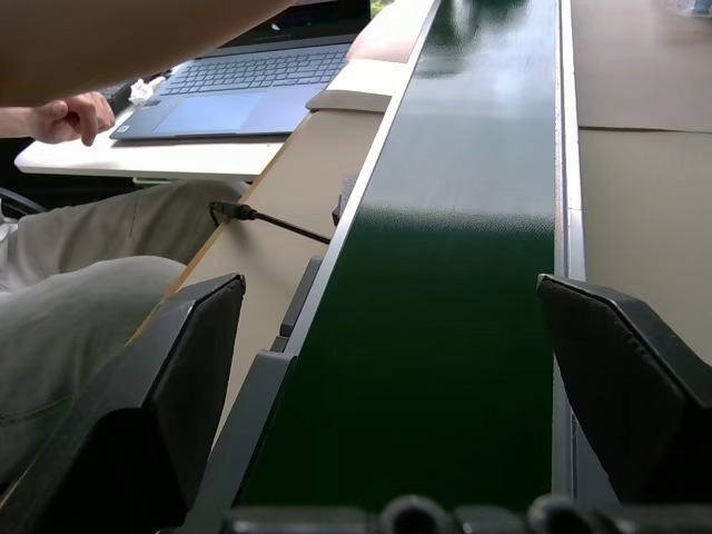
Next: the spot at pixel x=227, y=85 or the spot at pixel x=170, y=369, which is closer to the camera?
The spot at pixel x=170, y=369
Estimate depth: the spot at pixel x=418, y=428. A rough figure will do.
126 mm
Camera-to-spot at pixel x=439, y=382 range? A rough figure will do.
134 mm
Of the spot at pixel x=369, y=69 and the spot at pixel x=186, y=329, which is a longer way from the camera?
The spot at pixel x=369, y=69
The spot at pixel x=369, y=69 is how far from the spot at pixel x=439, y=382? A rough figure will do.
334 mm
Depth of the spot at pixel x=68, y=243 from the viewer? A rough figure will do.
545 mm
